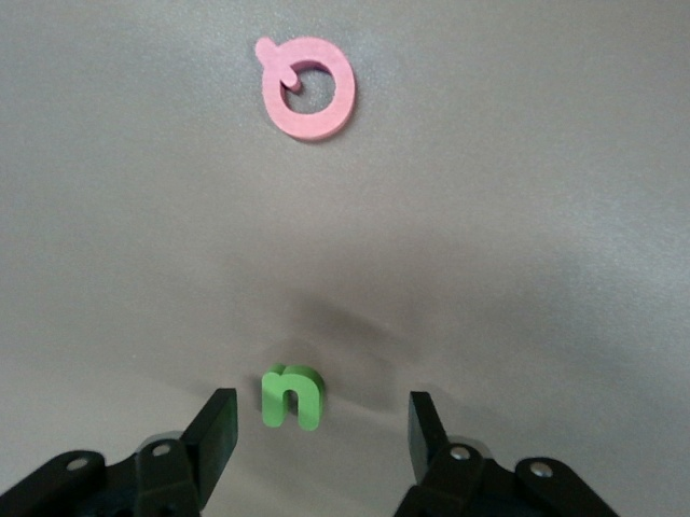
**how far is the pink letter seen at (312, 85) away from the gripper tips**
Looks like 5.0 in.

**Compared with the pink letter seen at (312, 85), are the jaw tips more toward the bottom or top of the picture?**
The jaw tips are nearer the bottom of the picture than the pink letter seen at (312, 85).

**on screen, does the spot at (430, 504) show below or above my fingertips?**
The spot at (430, 504) appears below the fingertips in the shot.

